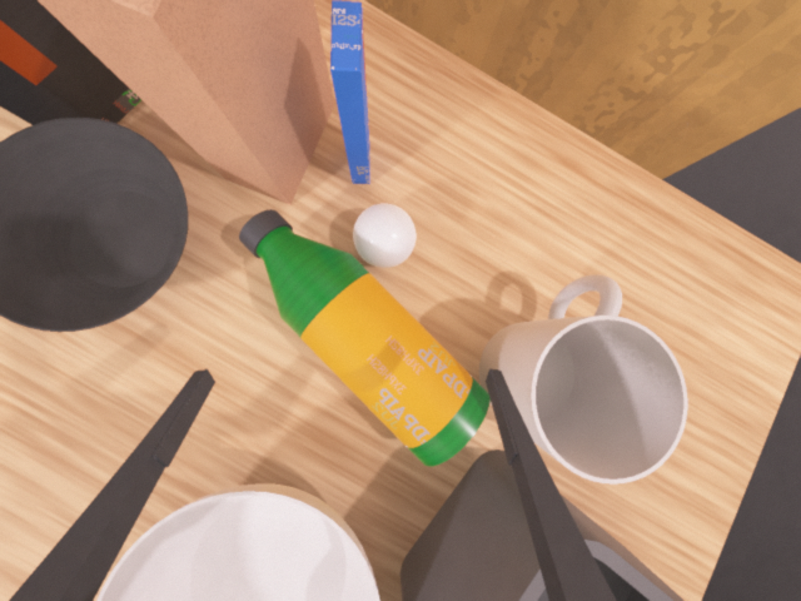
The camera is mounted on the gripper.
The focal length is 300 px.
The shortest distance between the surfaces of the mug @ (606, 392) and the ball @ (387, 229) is 3.3 inches.
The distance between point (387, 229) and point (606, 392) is 6.9 inches.
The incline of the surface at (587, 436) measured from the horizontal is 89 deg.
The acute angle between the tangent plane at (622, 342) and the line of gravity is 1 deg.
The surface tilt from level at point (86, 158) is 49 deg.
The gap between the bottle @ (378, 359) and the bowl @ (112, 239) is 1.2 inches.
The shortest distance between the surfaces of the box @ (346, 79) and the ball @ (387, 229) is 1.1 inches.
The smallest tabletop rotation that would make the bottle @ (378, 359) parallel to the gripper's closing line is 45 deg.
